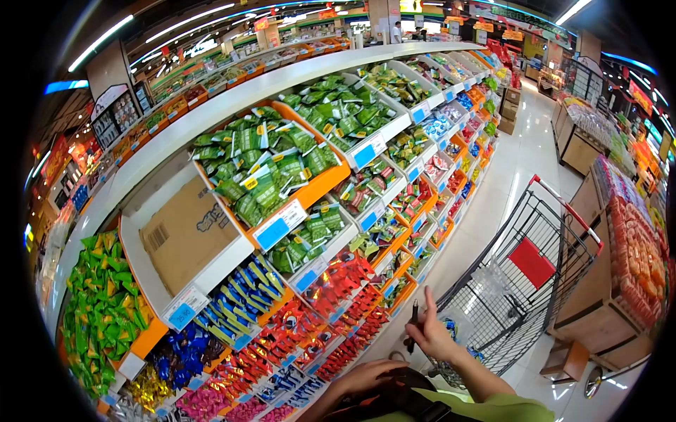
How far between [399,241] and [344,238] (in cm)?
29.5

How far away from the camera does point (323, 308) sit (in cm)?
56.1

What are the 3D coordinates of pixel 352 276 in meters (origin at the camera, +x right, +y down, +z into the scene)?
(-0.006, 0.195, 0.616)

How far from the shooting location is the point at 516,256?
2.824ft

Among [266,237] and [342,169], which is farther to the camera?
[342,169]

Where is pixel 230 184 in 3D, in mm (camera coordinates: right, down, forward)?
(-182, -38, 280)

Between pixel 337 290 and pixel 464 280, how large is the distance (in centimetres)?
76.9

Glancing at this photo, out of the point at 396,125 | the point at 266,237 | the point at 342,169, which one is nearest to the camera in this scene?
the point at 266,237

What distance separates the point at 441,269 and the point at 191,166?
67.08 inches

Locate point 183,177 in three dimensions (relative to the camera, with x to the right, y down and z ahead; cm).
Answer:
(-36.2, -6.9, 35.0)

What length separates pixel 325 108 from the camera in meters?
0.411

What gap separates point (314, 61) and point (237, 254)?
536 millimetres

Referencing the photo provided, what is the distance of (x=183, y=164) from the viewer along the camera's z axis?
0.341 m

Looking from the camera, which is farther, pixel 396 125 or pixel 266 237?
pixel 396 125

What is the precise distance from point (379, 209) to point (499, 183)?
6.837 feet

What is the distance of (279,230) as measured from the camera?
32.4cm

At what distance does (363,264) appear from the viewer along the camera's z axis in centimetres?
62.9

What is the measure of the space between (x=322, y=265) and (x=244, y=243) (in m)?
0.223

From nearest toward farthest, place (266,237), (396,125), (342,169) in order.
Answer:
1. (266,237)
2. (342,169)
3. (396,125)

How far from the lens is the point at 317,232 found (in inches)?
19.07

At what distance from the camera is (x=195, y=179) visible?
368mm

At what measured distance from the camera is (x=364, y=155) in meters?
0.404
